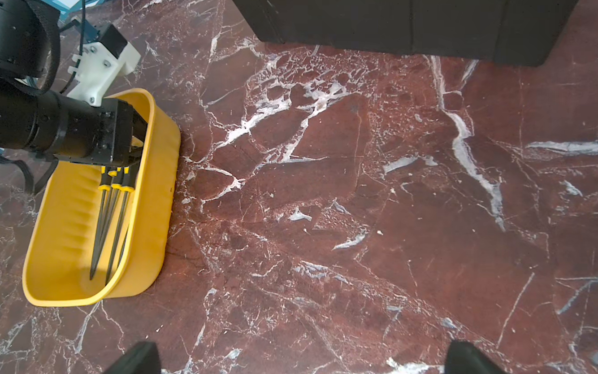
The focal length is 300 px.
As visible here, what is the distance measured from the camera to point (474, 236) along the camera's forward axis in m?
0.26

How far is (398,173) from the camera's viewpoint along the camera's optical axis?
0.30 meters

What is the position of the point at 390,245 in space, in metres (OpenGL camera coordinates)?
(0.084, -0.050, -0.278)

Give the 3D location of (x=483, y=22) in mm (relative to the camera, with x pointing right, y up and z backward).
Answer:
(157, 130, -254)

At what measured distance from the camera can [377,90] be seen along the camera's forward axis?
0.34 m

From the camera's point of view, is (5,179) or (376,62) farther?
(5,179)

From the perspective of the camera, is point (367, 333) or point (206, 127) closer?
point (367, 333)

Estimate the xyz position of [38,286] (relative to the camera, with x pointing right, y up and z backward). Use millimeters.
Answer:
(-302, -107, -352)

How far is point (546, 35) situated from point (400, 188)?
0.16 metres

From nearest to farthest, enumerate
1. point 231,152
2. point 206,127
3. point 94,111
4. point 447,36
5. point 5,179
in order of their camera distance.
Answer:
point 447,36 < point 94,111 < point 231,152 < point 206,127 < point 5,179

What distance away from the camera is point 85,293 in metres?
0.38

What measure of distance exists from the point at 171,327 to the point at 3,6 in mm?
303

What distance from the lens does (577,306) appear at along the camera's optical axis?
21.8 cm

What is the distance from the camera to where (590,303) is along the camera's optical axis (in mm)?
216

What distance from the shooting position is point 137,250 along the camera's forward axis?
0.32 meters

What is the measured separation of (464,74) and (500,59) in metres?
0.03

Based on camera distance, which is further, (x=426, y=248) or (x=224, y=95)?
(x=224, y=95)

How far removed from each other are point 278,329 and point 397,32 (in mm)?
299

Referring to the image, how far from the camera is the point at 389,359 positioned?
0.25 meters

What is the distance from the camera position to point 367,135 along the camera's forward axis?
1.057 feet

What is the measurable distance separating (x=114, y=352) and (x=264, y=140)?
289mm

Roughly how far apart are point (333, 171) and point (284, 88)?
132mm

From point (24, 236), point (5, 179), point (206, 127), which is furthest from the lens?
point (5, 179)
